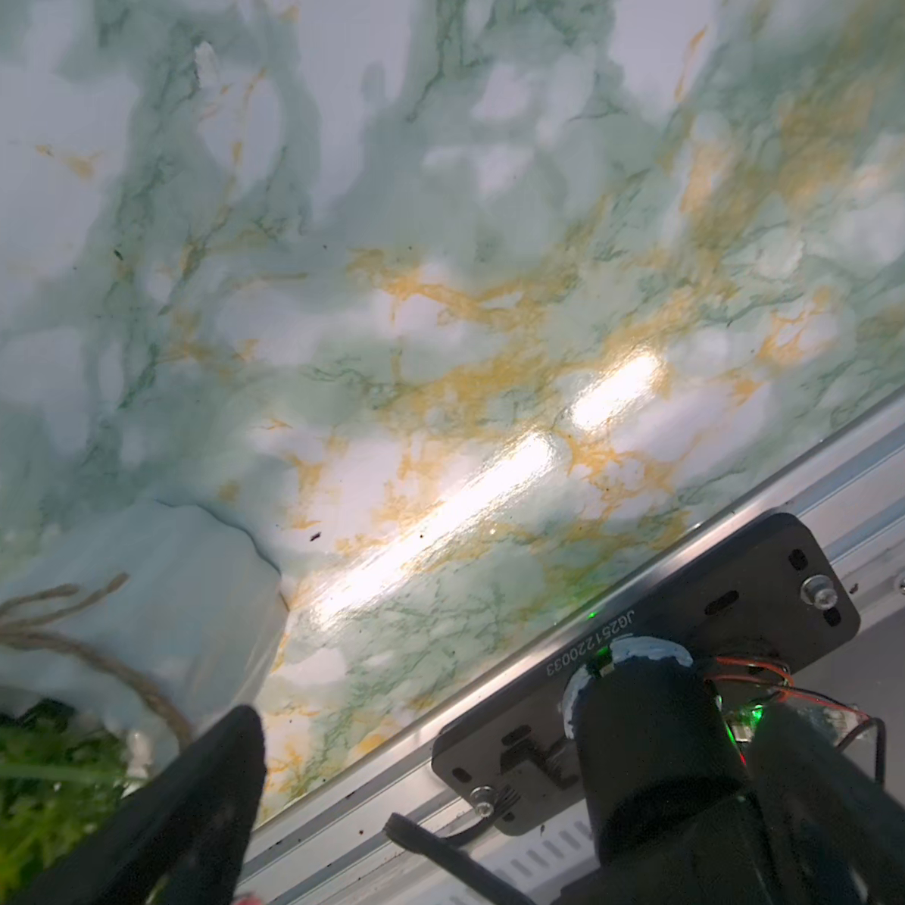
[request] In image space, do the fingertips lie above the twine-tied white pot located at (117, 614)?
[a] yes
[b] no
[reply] [b]
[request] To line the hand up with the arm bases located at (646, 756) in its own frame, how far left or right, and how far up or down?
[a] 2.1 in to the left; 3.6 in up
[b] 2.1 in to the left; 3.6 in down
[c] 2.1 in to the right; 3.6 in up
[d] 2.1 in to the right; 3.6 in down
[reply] [d]
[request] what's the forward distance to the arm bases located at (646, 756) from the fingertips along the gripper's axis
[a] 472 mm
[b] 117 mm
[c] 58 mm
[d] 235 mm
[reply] [c]
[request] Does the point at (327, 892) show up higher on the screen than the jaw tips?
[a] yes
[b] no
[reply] [b]
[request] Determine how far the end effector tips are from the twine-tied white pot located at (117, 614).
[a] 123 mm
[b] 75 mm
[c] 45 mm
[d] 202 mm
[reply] [a]
